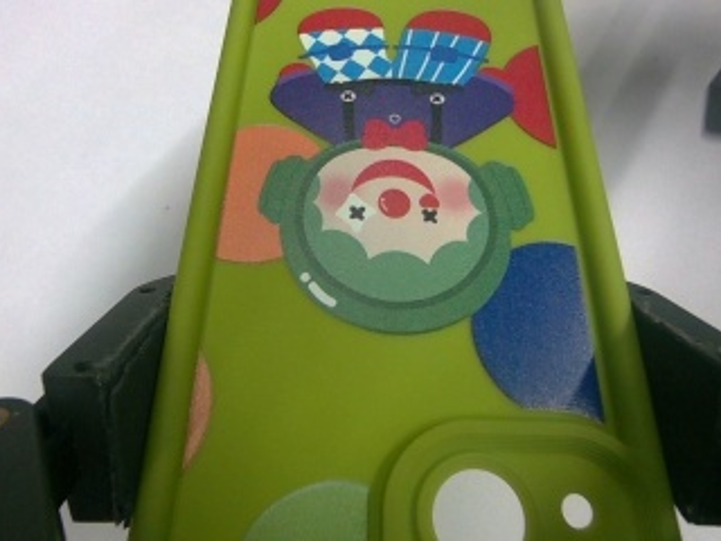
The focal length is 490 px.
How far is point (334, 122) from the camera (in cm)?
8.8
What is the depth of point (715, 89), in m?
0.102
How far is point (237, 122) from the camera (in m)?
0.089
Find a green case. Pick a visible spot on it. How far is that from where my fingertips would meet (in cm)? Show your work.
Where the fingertips would meet: pixel (384, 303), depth: about 11.4 cm
Green case: pixel (404, 388), depth: about 7.1 cm
Ahead = object depth - fingertip depth = 7.1 - 11.4 = -4.3 cm
Right of the fingertips: about -0.1 cm
Down from the fingertips: about 1.0 cm
Straight-line distance = sqrt(ahead^2 + right^2 + down^2) = sqrt((-4.3)^2 + (-0.1)^2 + 1.0^2) = 4.4 cm
